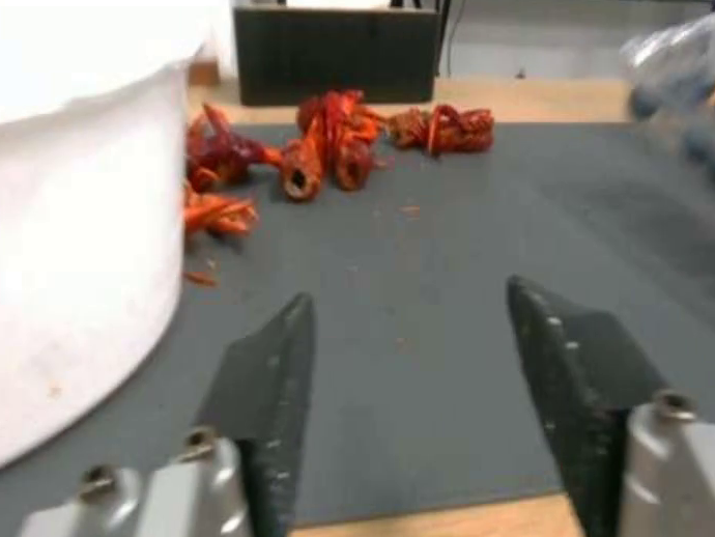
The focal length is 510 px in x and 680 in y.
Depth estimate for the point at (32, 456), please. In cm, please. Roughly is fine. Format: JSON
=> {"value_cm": 17}
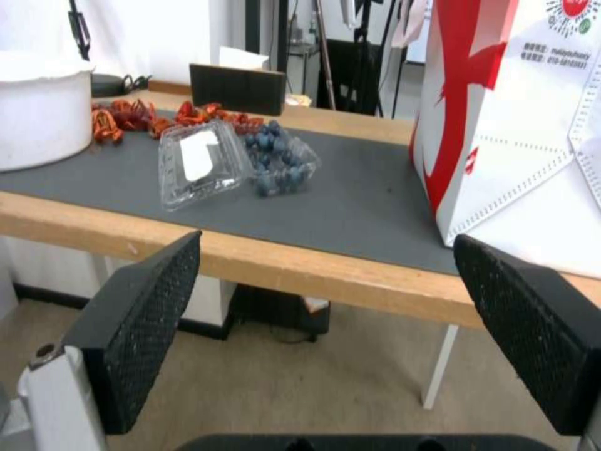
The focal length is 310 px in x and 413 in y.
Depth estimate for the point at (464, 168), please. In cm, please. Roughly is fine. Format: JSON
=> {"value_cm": 31}
